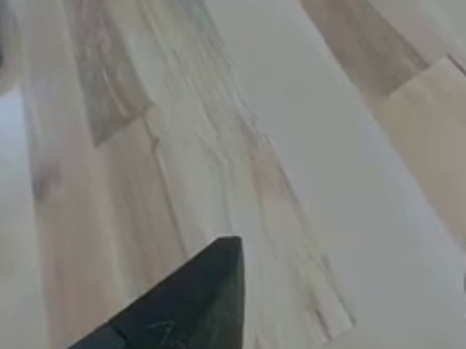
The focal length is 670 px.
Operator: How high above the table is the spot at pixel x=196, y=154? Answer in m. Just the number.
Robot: 0.000
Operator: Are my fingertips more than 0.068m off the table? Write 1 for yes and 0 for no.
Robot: 1
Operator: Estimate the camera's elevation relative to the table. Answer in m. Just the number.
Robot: 0.211
